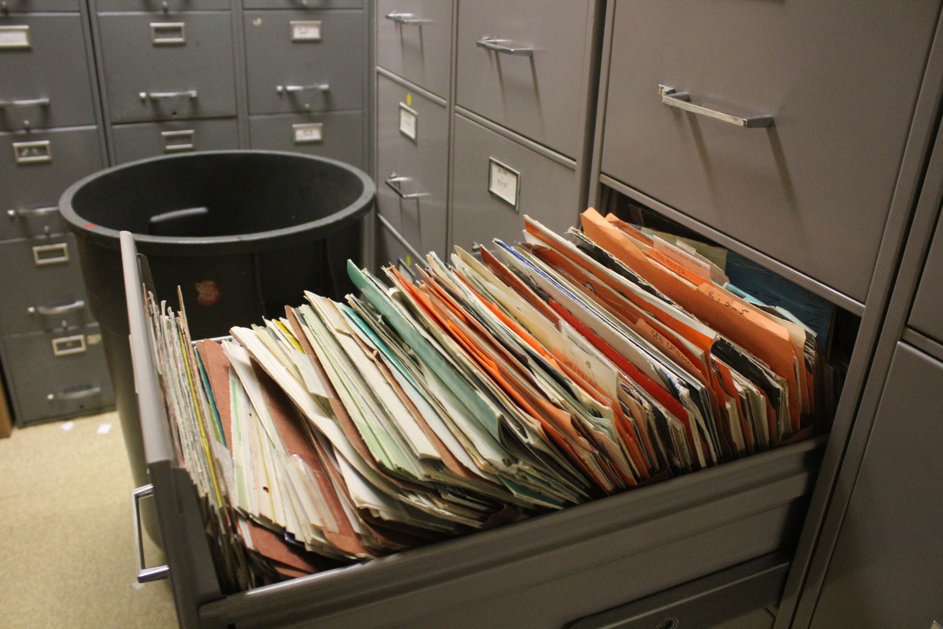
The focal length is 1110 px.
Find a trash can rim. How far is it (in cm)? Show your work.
Pixel: (217, 240)
Edges: (61, 211), (375, 194)
Size in pixels = sqrt((375 - 61)**2 + (211 - 194)**2) = 314 px
Physical size ~ 47.9 cm
Depth = focal length * physical size / size in pixels = 1110 * 47.9 / 314 = 169.3 cm
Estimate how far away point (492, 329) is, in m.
1.231
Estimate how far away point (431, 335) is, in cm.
123.2
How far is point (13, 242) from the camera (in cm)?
232.3
